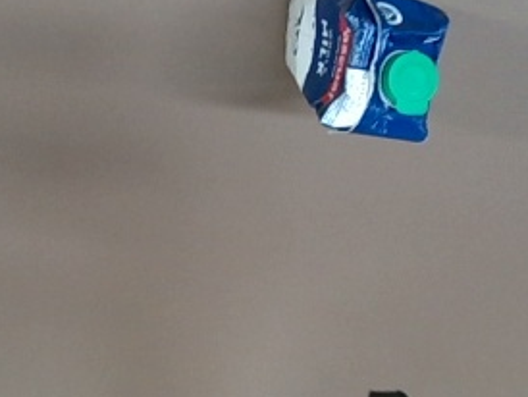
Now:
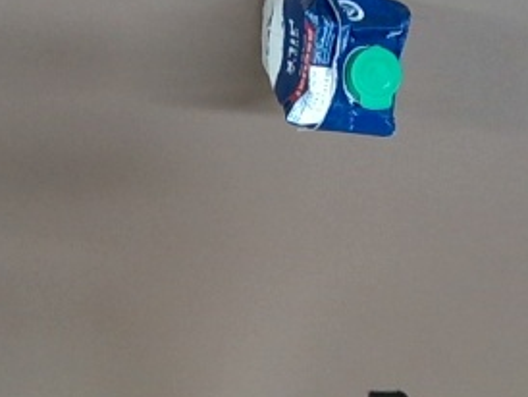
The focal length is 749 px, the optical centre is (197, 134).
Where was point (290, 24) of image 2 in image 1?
[322, 24]
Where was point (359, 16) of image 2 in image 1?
[397, 20]
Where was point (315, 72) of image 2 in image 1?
[352, 75]
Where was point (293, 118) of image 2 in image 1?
[328, 120]
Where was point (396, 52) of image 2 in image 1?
[433, 58]
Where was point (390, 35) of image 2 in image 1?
[427, 41]
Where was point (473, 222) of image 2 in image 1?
[487, 229]
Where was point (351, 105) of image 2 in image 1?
[386, 109]
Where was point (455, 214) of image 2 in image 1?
[470, 221]
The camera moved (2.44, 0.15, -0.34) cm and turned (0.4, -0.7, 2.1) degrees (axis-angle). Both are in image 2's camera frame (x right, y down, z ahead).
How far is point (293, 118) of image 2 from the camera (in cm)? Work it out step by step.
In image 1: (328, 120)
Lens distortion: small
With the camera's turn undone = (328, 120) rotated by (-0.4, 0.7, -2.1) degrees = (337, 120)
Shift in x = 337 − 293 = 44 px
Pixels from centre = 337 − 197 = 140 px
Depth = (focal length × move right − pixels from centre × move ahead) / shift = (749 × 2.44 − 140 × (-0.34)) / 44 = (1827.56 − (-47.6)) / 44 = 1875.16 / 44 = 42.6 cm
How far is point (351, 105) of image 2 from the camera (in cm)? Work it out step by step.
In image 1: (386, 109)
Lens distortion: small
With the camera's turn undone = (386, 109) rotated by (-0.4, 0.7, -2.1) degrees = (395, 107)
Shift in x = 395 − 351 = 44 px
Pixels from centre = 395 − 197 = 198 px
Depth = (focal length × move right − pixels from centre × move ahead) / shift = (749 × 2.44 − 198 × (-0.34)) / 44 = (1827.56 − (-67.32)) / 44 = 1894.88 / 44 = 43.1 cm
